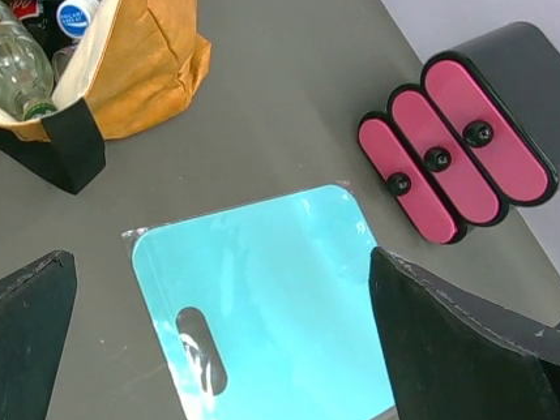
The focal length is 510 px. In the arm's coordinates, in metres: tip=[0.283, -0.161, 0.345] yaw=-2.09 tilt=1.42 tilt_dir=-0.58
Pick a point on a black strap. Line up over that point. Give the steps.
Black strap: pixel (72, 158)
Spot straight below the gripper: (63, 410)
Offset right in the image ~ -0.036 m
Offset up in the image ~ 0.140 m
Image right, in the arm's axes = (cos(yaw), sin(yaw)) = (cos(-2.09), sin(-2.09)) = (-0.496, -0.868)
Image up, in the arm's axes = (-sin(yaw), cos(yaw)) = (0.868, -0.496)
Move = offset right * image right + offset up * image up = -0.036 * (-0.496, -0.868) + 0.140 * (0.868, -0.496) = (0.139, -0.038) m
New position = tip + move = (0.283, -0.161) + (0.139, -0.038) = (0.422, -0.199) m
Length of the move = sqrt(0.139**2 + (-0.038)**2) = 0.144 m
Lined up to begin with (within 0.02 m)? 0.144 >= 0.02, so no
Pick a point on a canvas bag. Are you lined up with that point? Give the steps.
Canvas bag: pixel (139, 67)
Spot straight below the gripper: (63, 410)
Offset right in the image ~ 0.006 m
Offset up in the image ~ 0.270 m
Image right, in the arm's axes = (cos(yaw), sin(yaw)) = (cos(-2.09), sin(-2.09)) = (-0.496, -0.868)
Image up, in the arm's axes = (-sin(yaw), cos(yaw)) = (0.868, -0.496)
Move = offset right * image right + offset up * image up = 0.006 * (-0.496, -0.868) + 0.270 * (0.868, -0.496) = (0.231, -0.139) m
New position = tip + move = (0.283, -0.161) + (0.231, -0.139) = (0.514, -0.300) m
Length of the move = sqrt(0.231**2 + (-0.139)**2) = 0.270 m
Lined up (within 0.02 m)? 0.270 >= 0.02, so no
